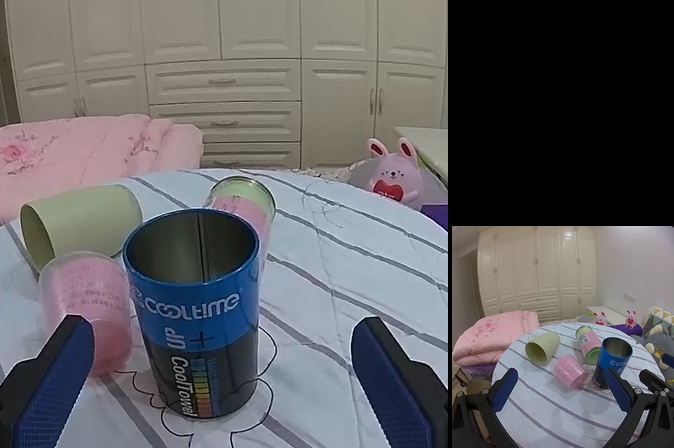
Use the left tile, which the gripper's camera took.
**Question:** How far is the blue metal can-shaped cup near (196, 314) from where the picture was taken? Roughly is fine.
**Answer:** I'd say 17 centimetres.

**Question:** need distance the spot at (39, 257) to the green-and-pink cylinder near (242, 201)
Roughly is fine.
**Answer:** Somewhere around 20 centimetres.

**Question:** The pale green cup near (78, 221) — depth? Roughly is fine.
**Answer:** Approximately 33 centimetres.

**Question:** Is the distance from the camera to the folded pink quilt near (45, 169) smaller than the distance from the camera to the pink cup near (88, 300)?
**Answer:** No.

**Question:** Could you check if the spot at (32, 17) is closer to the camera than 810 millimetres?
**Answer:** No.

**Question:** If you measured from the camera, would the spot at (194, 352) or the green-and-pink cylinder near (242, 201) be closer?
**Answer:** Closer: the spot at (194, 352)

